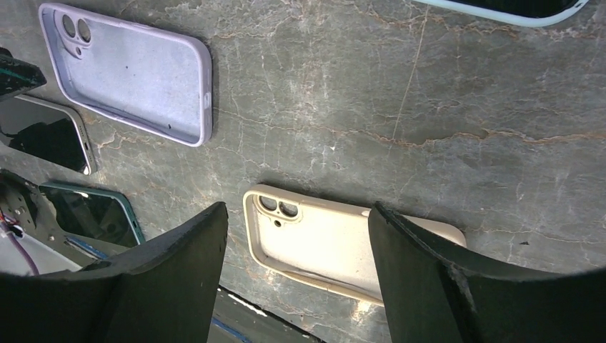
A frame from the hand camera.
Question: Determine whether the gripper is lined up with the phone case near x=310, y=244 to a tolerance of 37 millimeters. Answer yes or no.
Answer: no

Question: Quick check: fingertips to the lilac case near x=133, y=74, along the approach axis, how far (mm)? Tell me briefly.
Answer: 122 millimeters forward.

Question: Need the left-right offset of the lilac case near x=133, y=74 wrt the fingertips. In mm, please. Answer in a sentence.
Answer: My estimate is 125 millimeters to the left.

Question: Question for the scene: gripper goes 10 millimeters ahead in its facing direction — is the phone case near x=310, y=244 still beyond it? Answer yes or no.
Answer: yes

